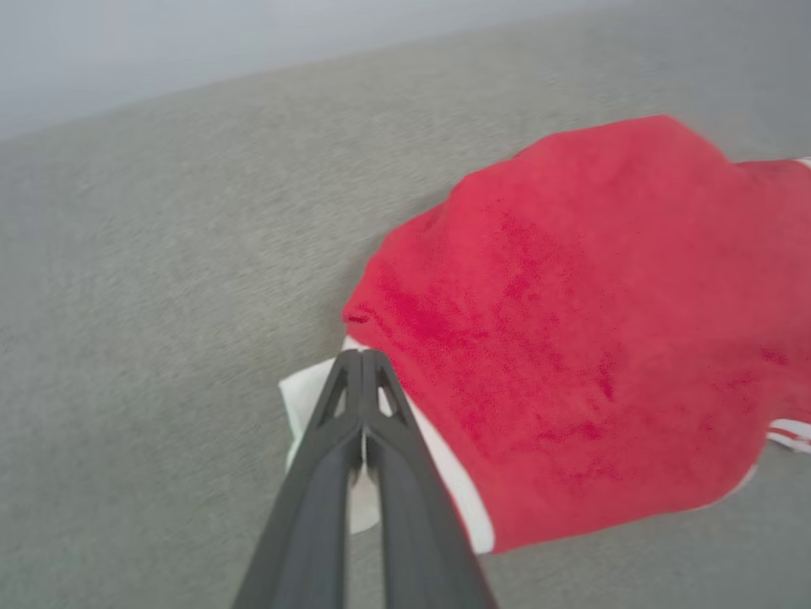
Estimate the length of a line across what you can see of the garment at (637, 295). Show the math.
True size: about 21.1 cm
Opposite edges: (600, 127), (684, 509)
Size in the image = sqrt((684 - 600)^2 + (509 - 127)^2) = 391 px
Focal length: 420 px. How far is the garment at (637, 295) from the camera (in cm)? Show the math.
Depth = focal length * true size / size in the image = 420 * 21.1 / 391 = 22.7 cm
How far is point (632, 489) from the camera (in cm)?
18.6
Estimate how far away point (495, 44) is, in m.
0.34
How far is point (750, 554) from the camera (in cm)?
20.8
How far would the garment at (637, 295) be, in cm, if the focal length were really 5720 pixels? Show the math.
Depth = focal length * true size / size in the image = 5720 * 21.1 / 391 = 308.7 cm
